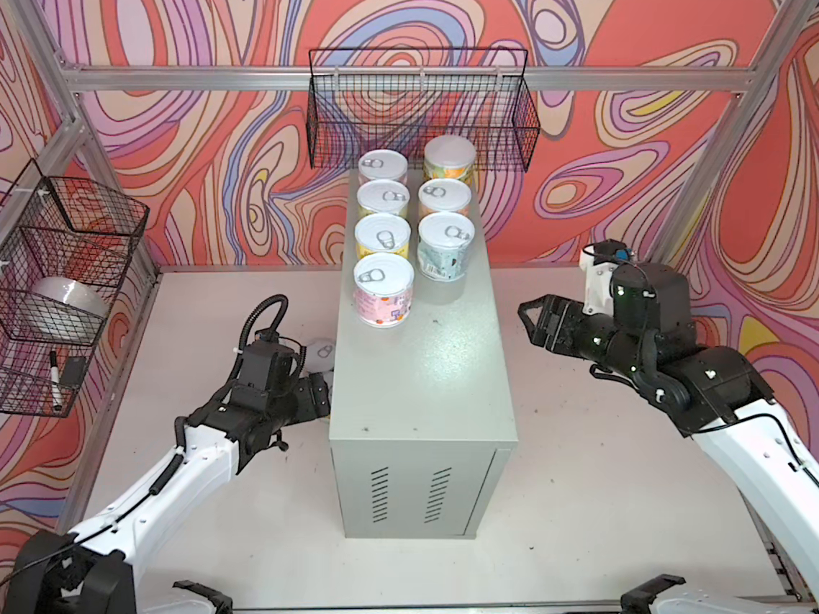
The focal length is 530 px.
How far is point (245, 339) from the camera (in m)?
0.665
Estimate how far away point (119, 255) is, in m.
0.809
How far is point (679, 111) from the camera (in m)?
1.004
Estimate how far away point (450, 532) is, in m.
0.828
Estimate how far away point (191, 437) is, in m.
0.570
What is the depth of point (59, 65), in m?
0.877
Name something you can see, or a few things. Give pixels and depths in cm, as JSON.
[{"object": "pink labelled can", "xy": [378, 163], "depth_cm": 80.7}, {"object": "orange red labelled can", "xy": [438, 194], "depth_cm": 76.2}, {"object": "green labelled can", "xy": [379, 196], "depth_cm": 76.1}, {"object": "teal can", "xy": [445, 239], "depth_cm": 70.4}, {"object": "yellow can", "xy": [374, 232], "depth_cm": 70.6}, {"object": "white grey can", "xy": [384, 282], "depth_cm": 65.3}]
